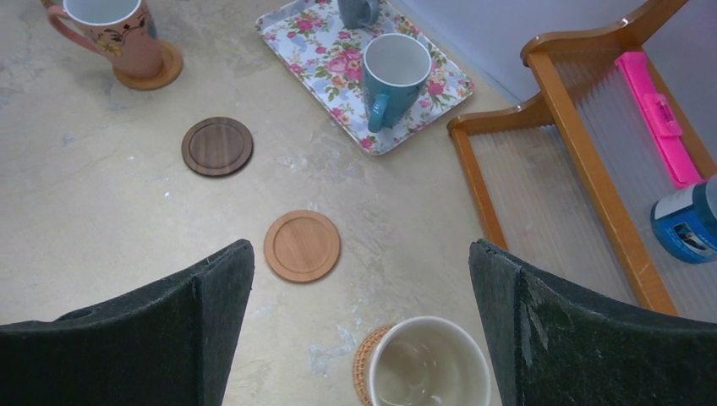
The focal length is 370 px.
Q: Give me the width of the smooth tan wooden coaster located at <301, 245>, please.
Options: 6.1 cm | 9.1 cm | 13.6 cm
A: 9.1 cm
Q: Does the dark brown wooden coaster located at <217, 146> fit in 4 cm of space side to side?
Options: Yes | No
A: No
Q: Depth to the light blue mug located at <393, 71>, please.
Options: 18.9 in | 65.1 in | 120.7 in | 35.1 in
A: 18.9 in
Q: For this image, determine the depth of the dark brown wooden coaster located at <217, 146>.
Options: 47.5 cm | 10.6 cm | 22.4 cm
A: 47.5 cm
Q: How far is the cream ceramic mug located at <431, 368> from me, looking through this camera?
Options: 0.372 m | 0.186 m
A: 0.372 m
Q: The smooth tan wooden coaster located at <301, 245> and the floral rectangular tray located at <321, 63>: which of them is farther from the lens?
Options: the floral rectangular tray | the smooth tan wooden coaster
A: the floral rectangular tray
